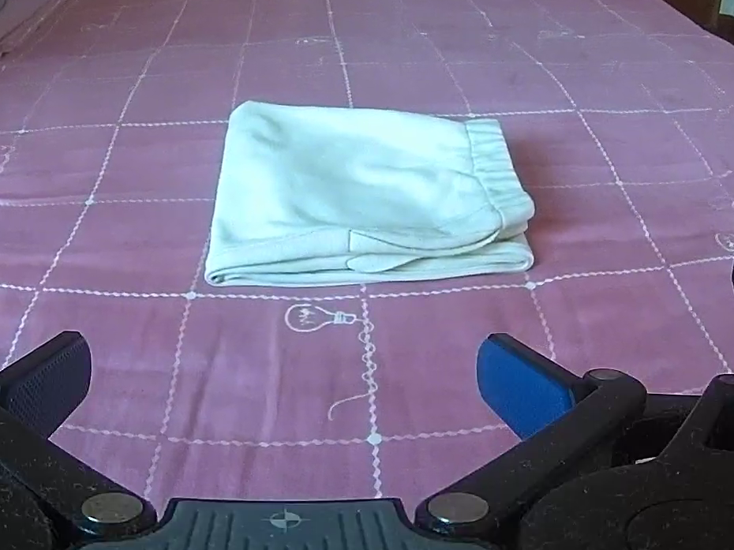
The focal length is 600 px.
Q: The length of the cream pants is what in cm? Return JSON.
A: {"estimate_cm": 30.1}
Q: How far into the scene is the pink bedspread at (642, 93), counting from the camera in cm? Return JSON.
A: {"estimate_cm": 76.1}
